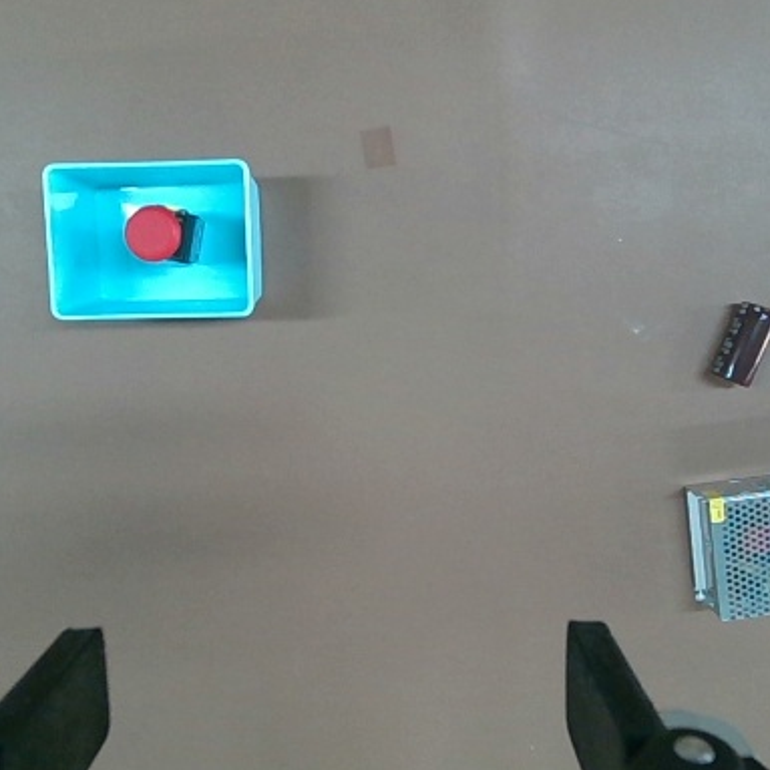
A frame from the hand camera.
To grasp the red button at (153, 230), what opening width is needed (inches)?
~1.5 inches

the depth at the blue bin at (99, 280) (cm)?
~60.6 centimeters

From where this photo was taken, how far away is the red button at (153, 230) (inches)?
~20.8 inches

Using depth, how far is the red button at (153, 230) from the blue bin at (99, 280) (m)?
~0.105 meters

